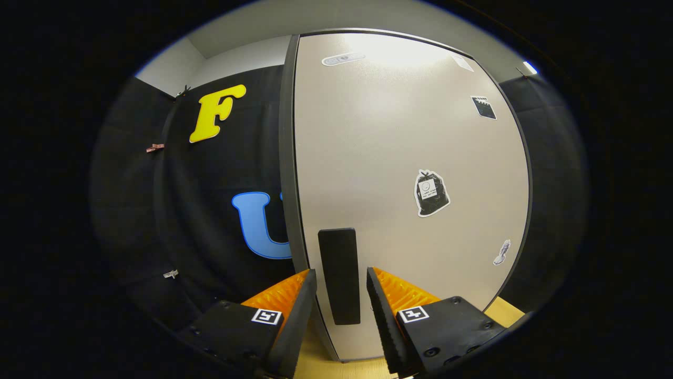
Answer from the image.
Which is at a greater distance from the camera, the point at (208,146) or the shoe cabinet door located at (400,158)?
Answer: The point at (208,146).
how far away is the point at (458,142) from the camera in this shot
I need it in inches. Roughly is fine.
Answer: 6 in.
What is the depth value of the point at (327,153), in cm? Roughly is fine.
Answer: 15 cm.
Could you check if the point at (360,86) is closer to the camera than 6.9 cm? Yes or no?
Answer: No.
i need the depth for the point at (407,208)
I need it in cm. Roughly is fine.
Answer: 15 cm.
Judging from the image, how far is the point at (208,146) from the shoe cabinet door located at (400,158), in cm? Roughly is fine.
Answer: 72 cm.
